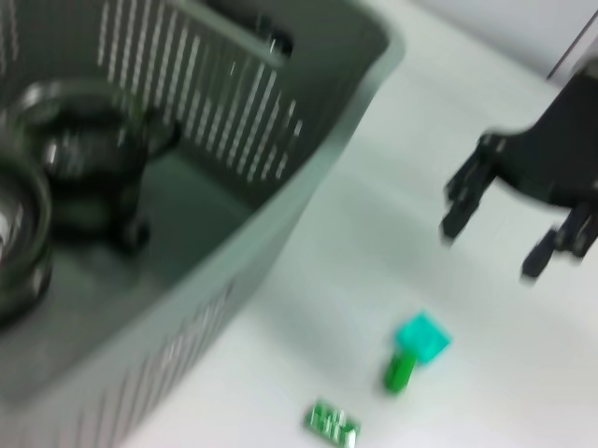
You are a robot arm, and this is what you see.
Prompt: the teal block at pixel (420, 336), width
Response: ~2.9 cm

